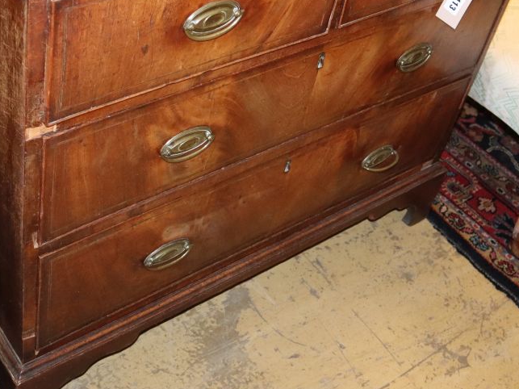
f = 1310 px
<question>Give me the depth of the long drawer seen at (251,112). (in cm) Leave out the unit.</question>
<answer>207</answer>
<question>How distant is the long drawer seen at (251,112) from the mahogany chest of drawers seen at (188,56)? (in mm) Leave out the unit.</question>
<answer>227</answer>
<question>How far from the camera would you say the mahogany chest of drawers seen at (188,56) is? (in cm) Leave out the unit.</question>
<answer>188</answer>
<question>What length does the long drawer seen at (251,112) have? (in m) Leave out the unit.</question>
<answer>0.77</answer>
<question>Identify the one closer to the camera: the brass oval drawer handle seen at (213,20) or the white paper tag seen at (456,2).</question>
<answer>brass oval drawer handle</answer>
